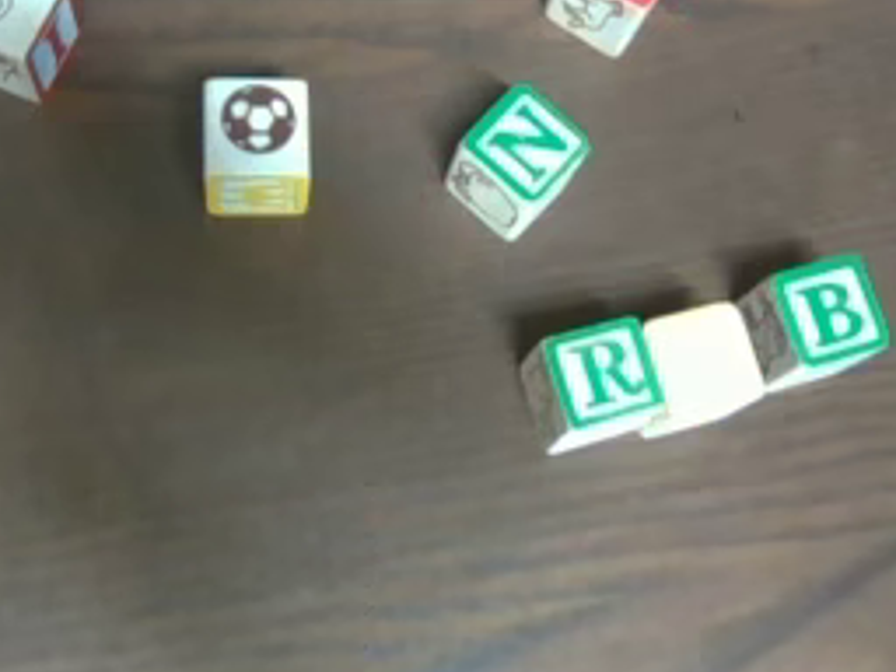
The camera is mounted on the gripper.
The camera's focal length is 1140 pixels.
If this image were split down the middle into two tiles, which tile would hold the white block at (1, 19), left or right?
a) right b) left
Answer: b)
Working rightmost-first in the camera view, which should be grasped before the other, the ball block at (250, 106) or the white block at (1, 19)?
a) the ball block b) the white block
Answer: a)
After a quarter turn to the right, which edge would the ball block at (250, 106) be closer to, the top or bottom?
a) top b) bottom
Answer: a)
